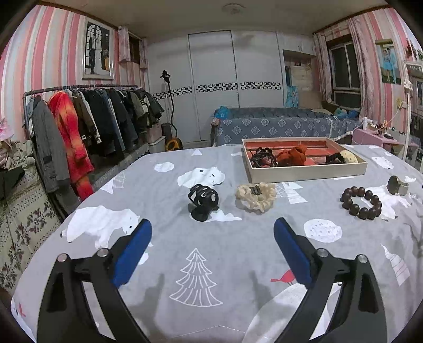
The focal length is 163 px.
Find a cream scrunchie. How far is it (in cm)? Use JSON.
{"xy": [255, 196], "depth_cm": 24.9}
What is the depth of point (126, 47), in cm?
182.2
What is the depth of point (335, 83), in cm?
235.4
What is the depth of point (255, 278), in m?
0.144
